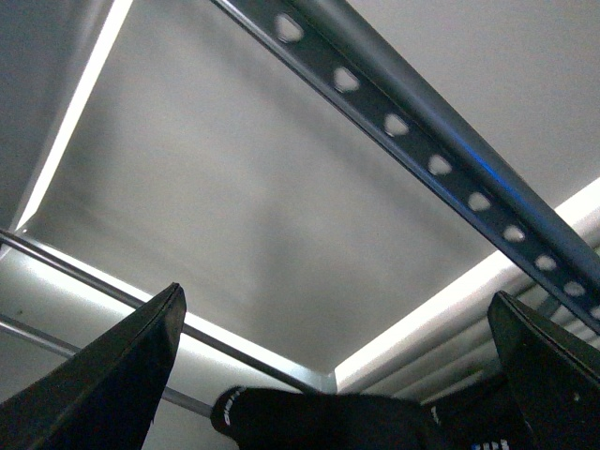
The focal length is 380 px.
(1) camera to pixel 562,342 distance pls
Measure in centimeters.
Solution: 7.7 centimeters
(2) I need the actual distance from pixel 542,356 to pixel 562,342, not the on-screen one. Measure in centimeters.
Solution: 0.5 centimeters
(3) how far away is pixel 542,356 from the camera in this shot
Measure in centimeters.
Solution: 8.0 centimeters
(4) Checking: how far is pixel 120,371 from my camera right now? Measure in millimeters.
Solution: 71 millimeters
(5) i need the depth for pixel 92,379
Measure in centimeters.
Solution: 6.6 centimeters
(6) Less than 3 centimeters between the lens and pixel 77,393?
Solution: no
